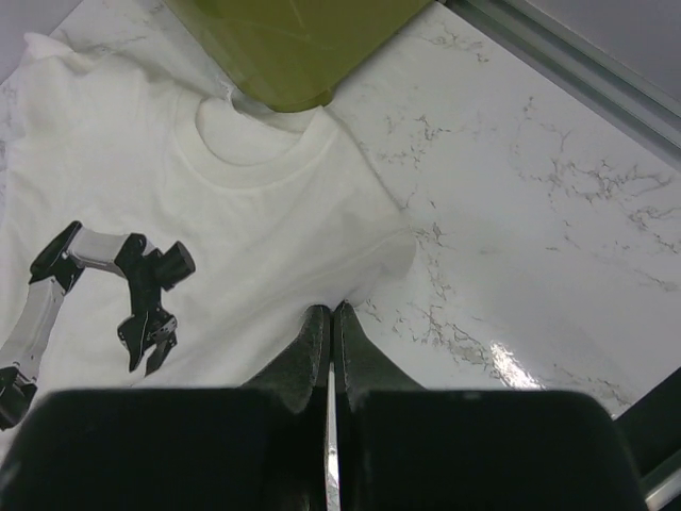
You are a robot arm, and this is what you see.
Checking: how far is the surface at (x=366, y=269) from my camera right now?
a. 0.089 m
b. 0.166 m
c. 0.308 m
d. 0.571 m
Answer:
c
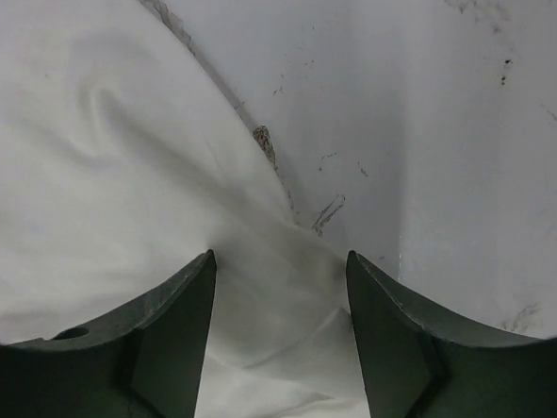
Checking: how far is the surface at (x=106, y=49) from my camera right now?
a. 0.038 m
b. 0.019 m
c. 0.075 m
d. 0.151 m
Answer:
d
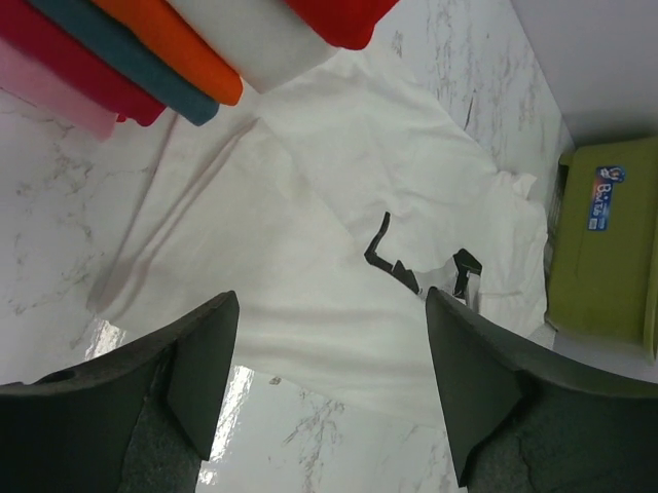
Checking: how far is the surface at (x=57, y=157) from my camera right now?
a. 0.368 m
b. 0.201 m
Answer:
b
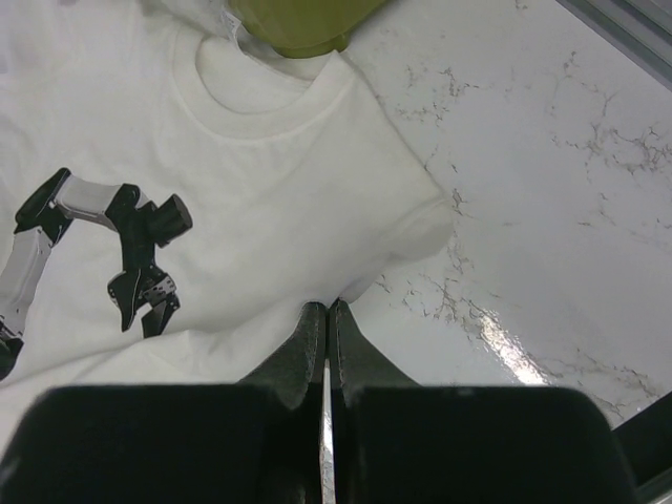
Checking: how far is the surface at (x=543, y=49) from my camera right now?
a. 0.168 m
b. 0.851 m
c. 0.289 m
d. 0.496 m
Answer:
c
